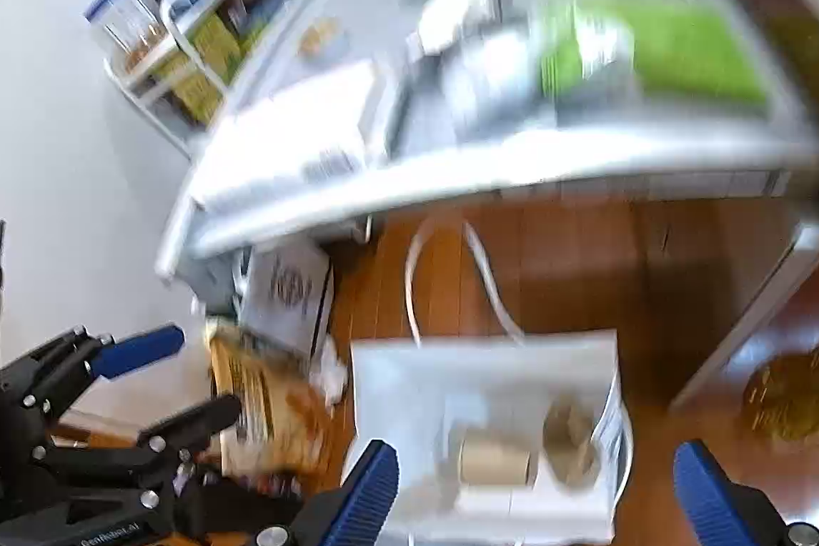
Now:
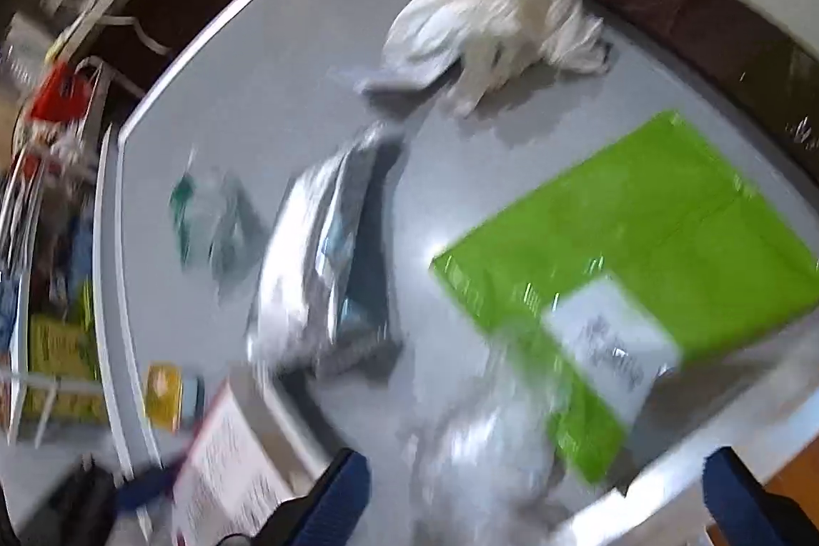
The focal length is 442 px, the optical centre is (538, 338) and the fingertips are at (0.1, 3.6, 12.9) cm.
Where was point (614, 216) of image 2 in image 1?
[646, 13]
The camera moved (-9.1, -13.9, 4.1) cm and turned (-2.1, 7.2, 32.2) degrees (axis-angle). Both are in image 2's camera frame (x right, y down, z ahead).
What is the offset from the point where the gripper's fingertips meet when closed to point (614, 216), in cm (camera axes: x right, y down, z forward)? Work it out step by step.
In image 1: (646, 13)
Lens distortion: too large to triangulate
Depth by eye ≈ 13.4 cm
Right of the camera = (x − centre x) × depth / focal length = (614 − 538) × 13.4 / 442 = 2.3 cm
Down from the camera = (y − centre y) × depth / focal length = (216 − 338) × 13.4 / 442 = -3.7 cm
Offset = (right, down, depth) − fingertips = (2.3, -3.7, 13.4) − (0.1, 3.6, 12.9) = (2.2, -7.3, 0.5) cm
Between the fingers? no
